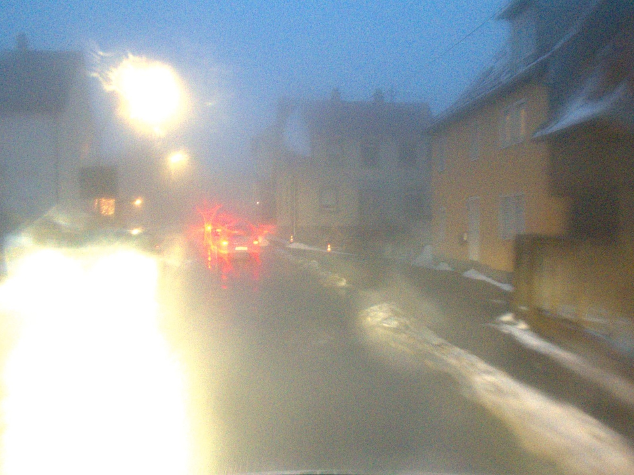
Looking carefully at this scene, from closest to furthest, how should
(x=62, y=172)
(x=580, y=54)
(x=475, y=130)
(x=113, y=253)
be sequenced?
(x=580, y=54) < (x=113, y=253) < (x=475, y=130) < (x=62, y=172)

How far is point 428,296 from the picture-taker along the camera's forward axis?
15.1 m

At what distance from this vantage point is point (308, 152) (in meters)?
39.9

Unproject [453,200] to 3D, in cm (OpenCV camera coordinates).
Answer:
(569, -149, 2660)

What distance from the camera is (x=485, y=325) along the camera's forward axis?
1079 cm

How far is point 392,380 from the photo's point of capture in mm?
6884

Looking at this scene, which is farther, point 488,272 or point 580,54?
point 488,272

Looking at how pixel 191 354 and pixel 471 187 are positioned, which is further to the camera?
pixel 471 187

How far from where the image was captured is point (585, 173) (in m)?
15.5

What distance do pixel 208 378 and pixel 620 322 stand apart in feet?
15.5

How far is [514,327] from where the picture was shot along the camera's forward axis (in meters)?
10.7

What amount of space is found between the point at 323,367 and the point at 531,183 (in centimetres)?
1295

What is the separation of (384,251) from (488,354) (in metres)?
31.7

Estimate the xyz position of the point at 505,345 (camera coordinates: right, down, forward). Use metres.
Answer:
(2.68, 1.47, 9.12)

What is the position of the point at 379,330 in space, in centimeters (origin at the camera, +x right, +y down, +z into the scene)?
(100, 143, 1031)

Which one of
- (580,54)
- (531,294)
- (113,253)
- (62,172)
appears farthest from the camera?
(62,172)

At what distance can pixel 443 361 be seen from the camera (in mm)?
7878

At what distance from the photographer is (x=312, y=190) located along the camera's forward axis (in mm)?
39679

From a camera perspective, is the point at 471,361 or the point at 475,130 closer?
the point at 471,361

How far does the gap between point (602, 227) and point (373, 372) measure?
983 cm

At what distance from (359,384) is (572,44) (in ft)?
12.3

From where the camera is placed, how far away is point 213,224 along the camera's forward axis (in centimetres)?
3885

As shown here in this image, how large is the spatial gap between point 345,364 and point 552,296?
4.08 metres
